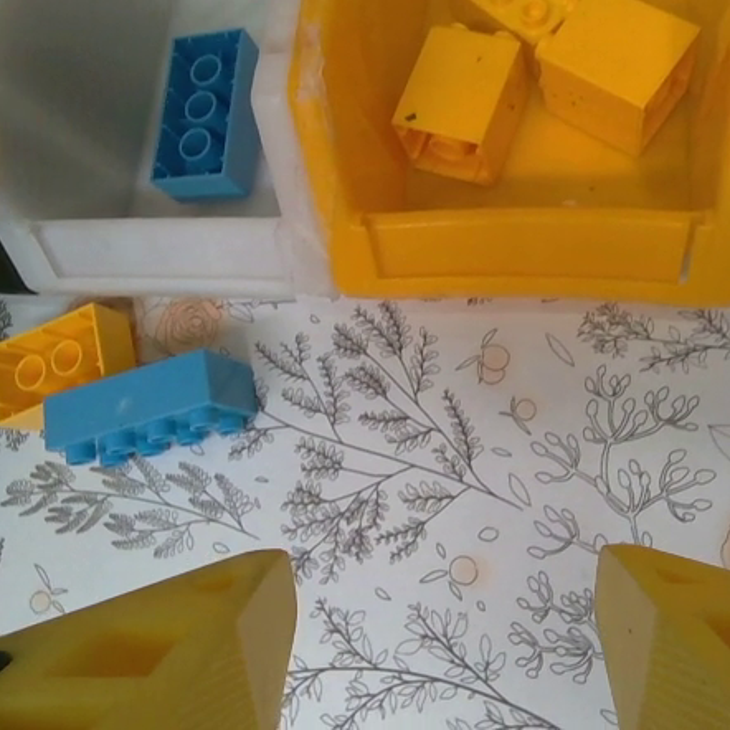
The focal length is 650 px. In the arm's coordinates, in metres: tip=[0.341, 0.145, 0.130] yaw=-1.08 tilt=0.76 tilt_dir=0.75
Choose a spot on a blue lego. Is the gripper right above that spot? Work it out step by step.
Blue lego: at (210, 139)
Going straight down, the gripper lands at: (531, 550)
Gap right in the image ≈ -0.105 m
Gap up in the image ≈ 0.146 m
Image right, in the arm's axes = (cos(yaw), sin(yaw)) = (cos(-1.08), sin(-1.08)) = (0.471, -0.882)
Image up, in the arm's axes = (-sin(yaw), cos(yaw)) = (0.882, 0.471)
Move = gap right × image right + gap up × image up = -0.105 × (0.471, -0.882) + 0.146 × (0.882, 0.471) = (0.079, 0.161) m
Target = tip + move = (0.341, 0.145) + (0.079, 0.161) = (0.420, 0.306) m
Distance to move = √(0.079² + 0.161²) = 0.179 m
Lined up (within 0.02 m)? 0.179 ≥ 0.02, so no
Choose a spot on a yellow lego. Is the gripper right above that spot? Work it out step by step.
Yellow lego: at (78, 349)
Going straight down, the gripper lands at: (531, 550)
Gap right in the image ≈ -0.157 m
Gap up in the image ≈ 0.073 m
Image right, in the arm's axes = (cos(yaw), sin(yaw)) = (cos(-1.08), sin(-1.08)) = (0.471, -0.882)
Image up, in the arm's axes = (-sin(yaw), cos(yaw)) = (0.882, 0.471)
Move = gap right × image right + gap up × image up = -0.157 × (0.471, -0.882) + 0.073 × (0.882, 0.471) = (-0.010, 0.173) m
Target = tip + move = (0.341, 0.145) + (-0.010, 0.173) = (0.331, 0.318) m
Distance to move = √((-0.010)² + 0.173²) = 0.173 m
Lined up (within 0.02 m)? 0.173 ≥ 0.02, so no
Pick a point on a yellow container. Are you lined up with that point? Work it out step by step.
Yellow container: at (585, 218)
Going straight down, the gripper lands at: (531, 550)
Gap right in the image ≈ 0.025 m
Gap up in the image ≈ 0.087 m
Image right, in the arm's axes = (cos(yaw), sin(yaw)) = (cos(-1.08), sin(-1.08)) = (0.471, -0.882)
Image up, in the arm's axes = (-sin(yaw), cos(yaw)) = (0.882, 0.471)
Move = gap right × image right + gap up × image up = 0.025 × (0.471, -0.882) + 0.087 × (0.882, 0.471) = (0.089, 0.019) m
Target = tip + move = (0.341, 0.145) + (0.089, 0.019) = (0.430, 0.164) m
Distance to move = √(0.089² + 0.019²) = 0.091 m
Lined up (within 0.02 m)? 0.091 ≥ 0.02, so no
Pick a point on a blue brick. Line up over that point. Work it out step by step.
Blue brick: at (147, 408)
Going straight down, the gripper lands at: (531, 550)
Gap right in the image ≈ -0.118 m
Gap up in the image ≈ 0.046 m
Image right, in the arm's axes = (cos(yaw), sin(yaw)) = (cos(-1.08), sin(-1.08)) = (0.471, -0.882)
Image up, in the arm's axes = (-sin(yaw), cos(yaw)) = (0.882, 0.471)
Move = gap right × image right + gap up × image up = -0.118 × (0.471, -0.882) + 0.046 × (0.882, 0.471) = (-0.015, 0.126) m
Target = tip + move = (0.341, 0.145) + (-0.015, 0.126) = (0.326, 0.271) m
Distance to move = √((-0.015)² + 0.126²) = 0.127 m
Lined up before the move (within 0.02 m)? 0.127 ≥ 0.02, so no
